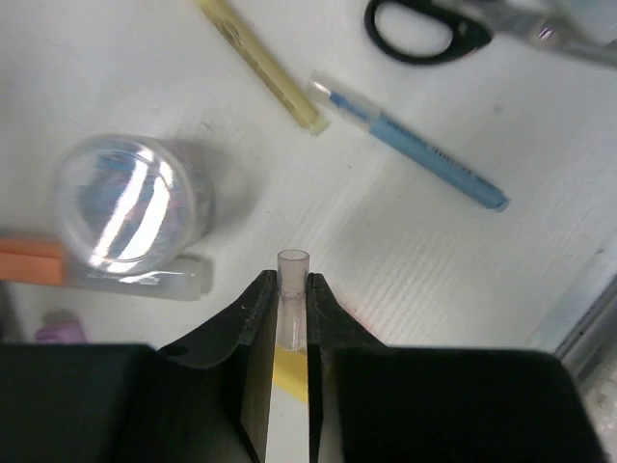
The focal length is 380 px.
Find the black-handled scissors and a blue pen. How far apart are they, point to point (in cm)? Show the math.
Black-handled scissors: pixel (423, 29), depth ≈ 17.4 cm
Blue pen: pixel (415, 145), depth ≈ 17.9 cm
Offset in the image plane ≈ 5.3 cm
Depth offset = 17.9 - 17.4 = 0.5 cm
Straight-line distance = sqrt(offset in the image plane^2 + depth offset^2) = sqrt(5.3^2 + 0.5^2) = 5.3 cm
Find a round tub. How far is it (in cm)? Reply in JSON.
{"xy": [130, 198], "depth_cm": 15.5}
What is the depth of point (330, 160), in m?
0.189
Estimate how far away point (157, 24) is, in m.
0.177
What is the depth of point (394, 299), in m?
0.205
